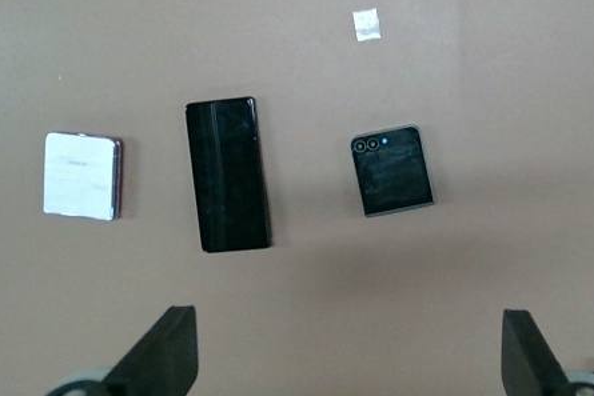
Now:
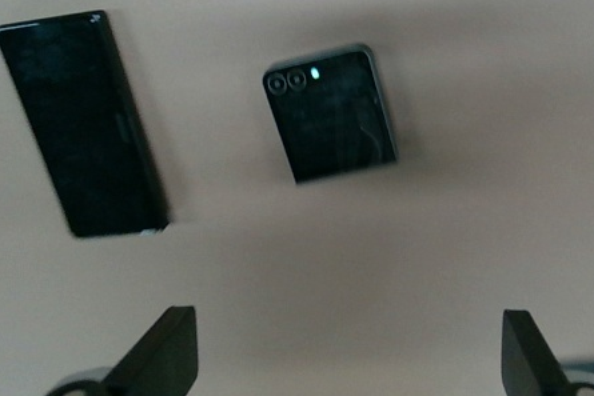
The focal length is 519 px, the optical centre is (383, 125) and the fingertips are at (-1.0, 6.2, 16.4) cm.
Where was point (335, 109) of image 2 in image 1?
[395, 164]
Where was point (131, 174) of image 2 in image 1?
[253, 205]
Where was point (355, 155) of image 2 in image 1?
[407, 196]
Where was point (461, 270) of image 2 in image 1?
[472, 292]
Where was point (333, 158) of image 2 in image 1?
[391, 197]
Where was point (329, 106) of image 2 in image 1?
[391, 162]
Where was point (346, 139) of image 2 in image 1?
[401, 185]
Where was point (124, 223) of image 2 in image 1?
[242, 242]
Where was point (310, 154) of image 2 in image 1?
[377, 194]
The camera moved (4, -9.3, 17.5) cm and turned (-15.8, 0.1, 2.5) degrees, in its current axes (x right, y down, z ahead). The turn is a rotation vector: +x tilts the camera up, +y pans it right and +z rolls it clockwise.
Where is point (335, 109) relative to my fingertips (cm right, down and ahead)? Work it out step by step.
Match in image 1: (395, 164)
Lens distortion: small
Corrected for the turn = (395, 164) rotated by (15.8, -0.1, -2.5) degrees = (393, 19)
Disparity in y = 19 − 109 = -90 px
Pixels from centre = 19 − 125 = -106 px
Depth = (focal length × move down − pixels from centre × move ahead) / disparity = (519 × (-9.3) − (-106) × 17.5) / (-90) = (-4826.7 − (-1855)) / (-90) = -2971.7 / (-90) = 33.0 cm
Right of the camera = (x − centre x) × depth / focal length = (335 − 383) × 33.0 / 519 = -3.1 cm
Down from the camera = (y − centre y) × depth / focal length = (109 − 125) × 33.0 / 519 = -1.0 cm
Offset = (right, down, depth) − fingertips = (-3.1, -1.0, 33.0) − (-1.0, 6.2, 16.4) = (-2.1, -7.2, 16.6) cm
Is that point where the fingertips would close? no
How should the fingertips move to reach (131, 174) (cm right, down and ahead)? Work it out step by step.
Match in image 1: (253, 205)
Lens distortion: small
Corrected for the turn = (253, 205) rotated by (15.8, -0.1, -2.5) degrees = (253, 67)
Disparity in x = 253 − 131 = 122 px
Pixels from centre = 253 − 383 = -130 px
Depth = (focal length × move right − pixels from centre × move ahead) / disparity = (519 × 4 − (-130) × 17.5) / 122 = (2076 − (-2275)) / 122 = 4351 / 122 = 35.7 cm
Right of the camera ≈ -17.5 cm
Down from the camera ≈ 3.3 cm
Offset = (right, down, depth) − fingertips = (-17.5, 3.3, 35.7) − (-1.0, 6.2, 16.4) = (-16.5, -2.9, 19.3) cm
Is that point where the fingertips would close? no
